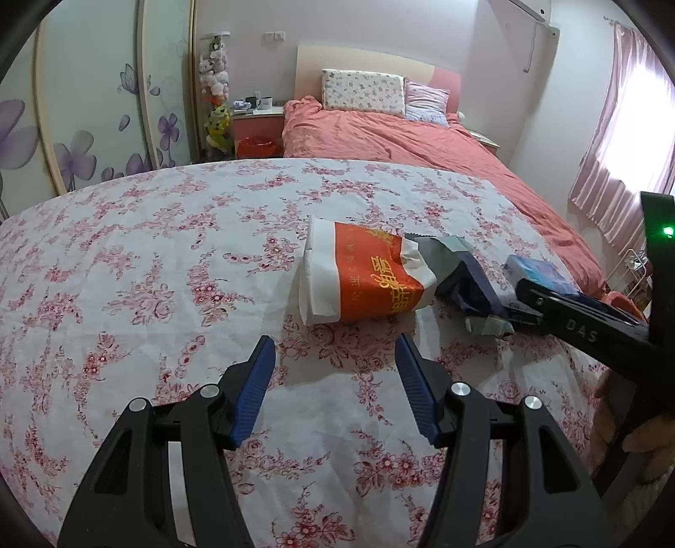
Operator: Verify: the point at (355,415) has smaller depth from the camera than the point at (486,86).
A) Yes
B) No
Robot: A
Operator: Verify: the point at (233,445) has smaller depth from the camera than the point at (415,105).
A) Yes
B) No
Robot: A
Operator: Verify: the point at (408,108) has smaller depth from the camera than the point at (244,299).
A) Yes
B) No
Robot: B
Operator: How far into the scene is the point at (214,160), counting from the camera?
A) 0.21 m
B) 1.89 m
C) 0.43 m
D) 0.90 m
Robot: B
Operator: Distance, the point at (214,160) to the point at (415,105)?
A) 1.75 m
B) 0.37 m
C) 3.82 m
D) 0.80 m
Robot: A
Operator: Calculate the distance from the point at (355,415) to the point at (486,86).
A) 4.21 m
B) 3.00 m
Robot: B
